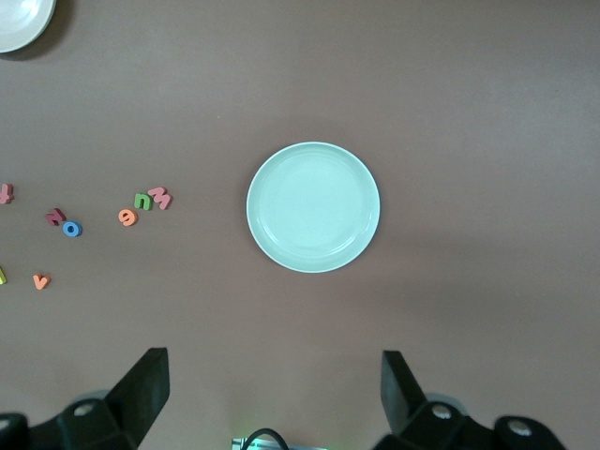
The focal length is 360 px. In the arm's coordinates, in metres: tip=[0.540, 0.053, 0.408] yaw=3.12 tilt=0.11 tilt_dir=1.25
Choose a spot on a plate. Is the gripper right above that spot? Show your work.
Plate: at (313, 194)
Where the gripper would land: (301, 208)
Gap right in the image ≈ 0.020 m
Gap up in the image ≈ 0.021 m
Image right, in the arm's axes = (cos(yaw), sin(yaw)) = (cos(3.12), sin(3.12)) = (-1.000, 0.022)
Image up, in the arm's axes = (-sin(yaw), cos(yaw)) = (-0.022, -1.000)
Move = gap right × image right + gap up × image up = 0.020 × (-1.000, 0.022) + 0.021 × (-0.022, -1.000) = (-0.020, -0.021) m
New position = tip + move = (0.540, 0.053) + (-0.020, -0.021) = (0.520, 0.032) m
Length of the move = √((-0.020)² + (-0.021)²) = 0.029 m
Lined up (within 0.02 m)? 0.029 ≥ 0.02, so no
